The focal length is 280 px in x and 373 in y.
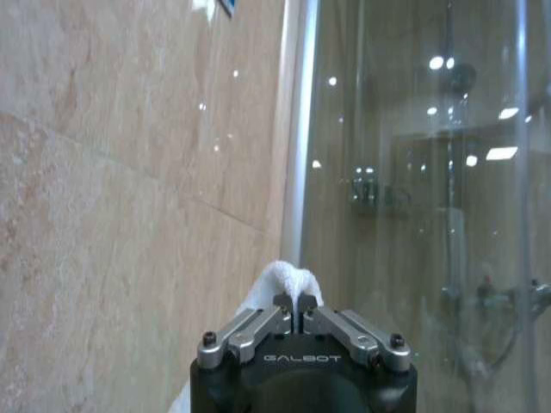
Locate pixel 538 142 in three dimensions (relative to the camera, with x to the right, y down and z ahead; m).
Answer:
(0.413, -0.081, 0.445)

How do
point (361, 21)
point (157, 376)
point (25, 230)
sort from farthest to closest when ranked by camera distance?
point (361, 21), point (157, 376), point (25, 230)

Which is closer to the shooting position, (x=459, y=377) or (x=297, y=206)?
(x=459, y=377)

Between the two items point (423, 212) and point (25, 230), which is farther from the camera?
point (423, 212)

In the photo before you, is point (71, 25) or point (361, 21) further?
point (361, 21)

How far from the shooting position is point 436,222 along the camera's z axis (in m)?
0.49

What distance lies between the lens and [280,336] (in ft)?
0.46

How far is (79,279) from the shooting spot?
8.73 inches

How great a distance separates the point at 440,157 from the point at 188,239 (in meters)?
0.45

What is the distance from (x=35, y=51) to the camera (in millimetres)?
197

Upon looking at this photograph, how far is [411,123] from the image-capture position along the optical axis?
543mm

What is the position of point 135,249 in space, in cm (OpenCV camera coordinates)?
(-13.7, 2.8, 26.5)

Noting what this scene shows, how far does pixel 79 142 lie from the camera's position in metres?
0.22

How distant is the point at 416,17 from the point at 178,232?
1.974 ft

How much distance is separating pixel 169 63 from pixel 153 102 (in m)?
0.04

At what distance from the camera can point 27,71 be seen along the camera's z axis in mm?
193

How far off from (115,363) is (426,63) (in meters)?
0.62

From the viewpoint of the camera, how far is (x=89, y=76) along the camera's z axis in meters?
0.23

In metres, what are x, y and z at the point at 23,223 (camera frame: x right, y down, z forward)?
(-0.176, 0.007, 0.191)

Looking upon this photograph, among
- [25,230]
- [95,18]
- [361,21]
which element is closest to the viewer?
[25,230]

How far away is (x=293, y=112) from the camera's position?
58.5 centimetres

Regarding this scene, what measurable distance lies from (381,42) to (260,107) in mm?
331

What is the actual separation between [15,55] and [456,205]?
571 mm
